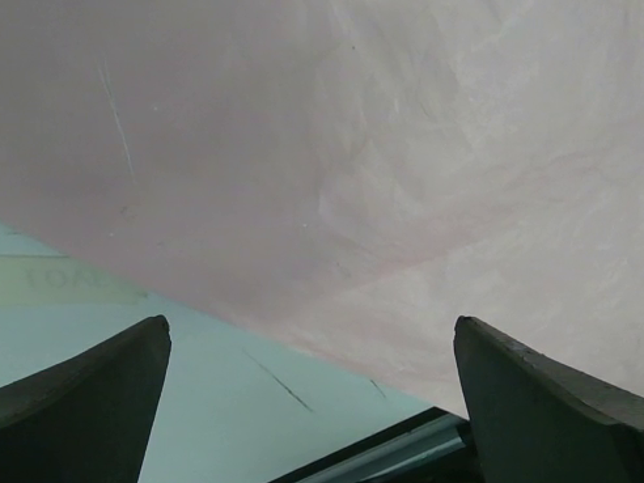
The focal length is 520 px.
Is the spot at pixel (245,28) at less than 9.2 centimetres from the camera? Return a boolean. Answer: False
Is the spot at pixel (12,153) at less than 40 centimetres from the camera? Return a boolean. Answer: True
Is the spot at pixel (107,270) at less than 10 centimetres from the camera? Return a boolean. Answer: False
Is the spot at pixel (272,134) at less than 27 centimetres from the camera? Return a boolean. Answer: True
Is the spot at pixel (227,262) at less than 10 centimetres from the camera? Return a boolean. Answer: False
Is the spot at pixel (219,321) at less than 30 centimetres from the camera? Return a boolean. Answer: True
